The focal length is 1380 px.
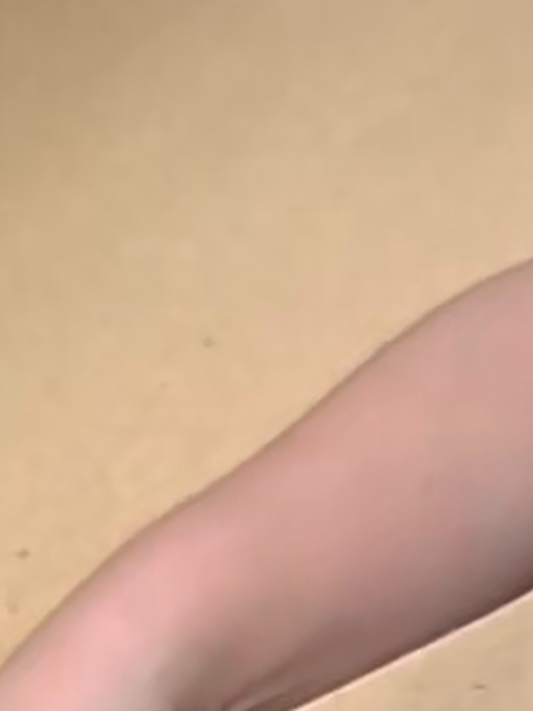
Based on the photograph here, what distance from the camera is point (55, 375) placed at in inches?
30.34

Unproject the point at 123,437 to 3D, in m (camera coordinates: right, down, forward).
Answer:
(-0.076, 0.043, 0.751)

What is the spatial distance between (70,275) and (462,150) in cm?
25.6

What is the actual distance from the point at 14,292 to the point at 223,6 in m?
0.281

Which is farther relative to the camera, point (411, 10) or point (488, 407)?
point (411, 10)

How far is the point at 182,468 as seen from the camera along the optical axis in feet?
2.443

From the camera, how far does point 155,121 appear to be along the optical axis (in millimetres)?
897

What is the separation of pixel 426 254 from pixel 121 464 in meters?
0.225

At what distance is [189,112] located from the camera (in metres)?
0.900

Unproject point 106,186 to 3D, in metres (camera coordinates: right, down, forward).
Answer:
(-0.100, -0.106, 0.863)

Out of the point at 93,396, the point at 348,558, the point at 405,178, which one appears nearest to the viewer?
the point at 348,558

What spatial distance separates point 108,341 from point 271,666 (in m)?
0.496

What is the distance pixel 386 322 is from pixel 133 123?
0.738 ft

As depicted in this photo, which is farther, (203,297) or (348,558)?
(203,297)

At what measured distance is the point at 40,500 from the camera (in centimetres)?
72.8

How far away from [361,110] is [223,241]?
0.450 feet

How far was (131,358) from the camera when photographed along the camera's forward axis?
2.561ft

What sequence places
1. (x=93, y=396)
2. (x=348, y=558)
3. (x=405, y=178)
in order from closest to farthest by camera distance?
(x=348, y=558) < (x=93, y=396) < (x=405, y=178)

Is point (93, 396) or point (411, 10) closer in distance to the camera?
point (93, 396)

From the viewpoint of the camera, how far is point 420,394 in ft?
1.103

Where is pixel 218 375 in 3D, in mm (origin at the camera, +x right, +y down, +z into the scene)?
(-27, 11, 779)

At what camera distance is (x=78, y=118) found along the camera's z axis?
2.967 ft

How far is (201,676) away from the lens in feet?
0.948
